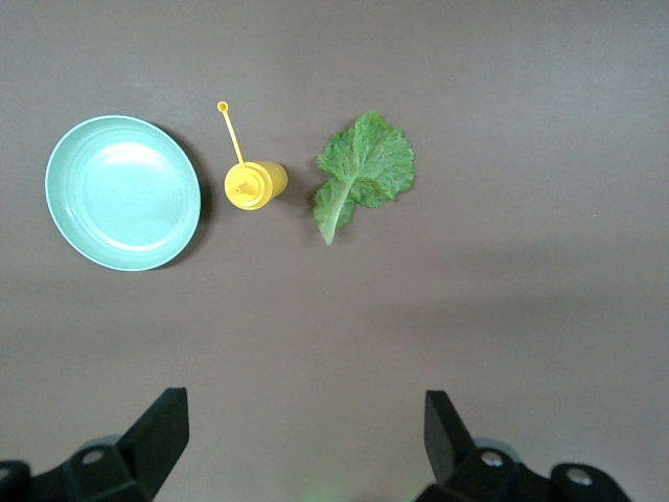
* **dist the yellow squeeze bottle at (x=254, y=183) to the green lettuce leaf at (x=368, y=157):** 180 mm.
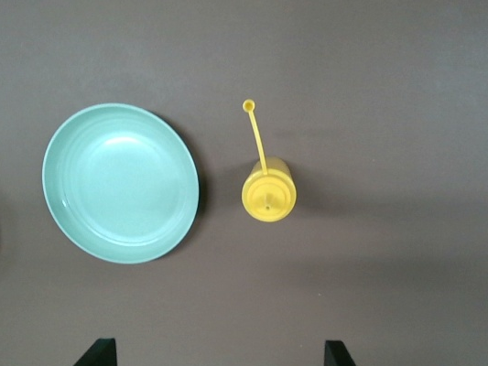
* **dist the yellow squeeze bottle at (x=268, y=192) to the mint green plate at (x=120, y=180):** 242 mm.
